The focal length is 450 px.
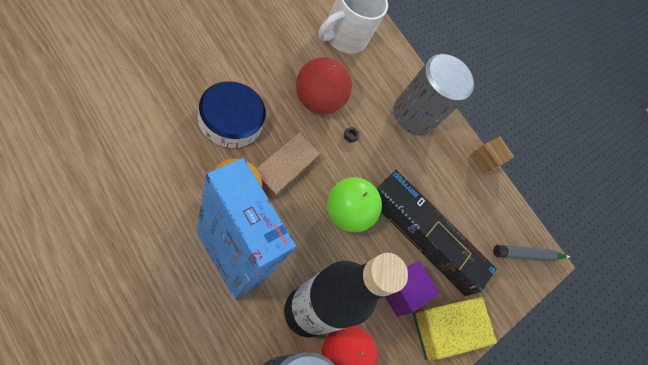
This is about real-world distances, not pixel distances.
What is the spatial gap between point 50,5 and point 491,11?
6.741ft

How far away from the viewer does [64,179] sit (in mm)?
514

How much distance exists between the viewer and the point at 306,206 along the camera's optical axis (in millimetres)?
592

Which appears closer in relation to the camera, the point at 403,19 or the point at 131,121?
the point at 131,121

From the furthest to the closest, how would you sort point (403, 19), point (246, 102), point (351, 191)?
point (403, 19) → point (246, 102) → point (351, 191)

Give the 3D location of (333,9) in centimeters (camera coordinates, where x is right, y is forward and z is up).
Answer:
(1.4, 67.7, 26.1)

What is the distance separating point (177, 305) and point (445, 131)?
0.467 meters

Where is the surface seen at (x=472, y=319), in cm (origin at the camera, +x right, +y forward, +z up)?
(18.7, 56.4, -17.1)

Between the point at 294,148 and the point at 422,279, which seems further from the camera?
the point at 294,148

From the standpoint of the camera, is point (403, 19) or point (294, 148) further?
point (403, 19)

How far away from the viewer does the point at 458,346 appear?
54.5 cm

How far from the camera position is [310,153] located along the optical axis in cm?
59.9

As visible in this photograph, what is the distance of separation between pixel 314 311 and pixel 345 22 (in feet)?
1.408

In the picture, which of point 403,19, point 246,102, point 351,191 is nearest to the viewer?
point 351,191

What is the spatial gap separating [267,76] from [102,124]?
23.0 cm

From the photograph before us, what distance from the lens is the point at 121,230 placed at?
51.2cm

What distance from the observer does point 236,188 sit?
1.260 feet

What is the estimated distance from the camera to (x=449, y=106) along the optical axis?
2.012 feet

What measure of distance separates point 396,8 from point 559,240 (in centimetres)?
118.4

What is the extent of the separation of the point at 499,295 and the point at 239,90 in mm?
453

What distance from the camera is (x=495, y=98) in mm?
1953

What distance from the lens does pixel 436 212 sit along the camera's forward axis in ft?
1.975

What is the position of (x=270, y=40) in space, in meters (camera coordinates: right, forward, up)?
(-0.081, 0.677, 0.214)
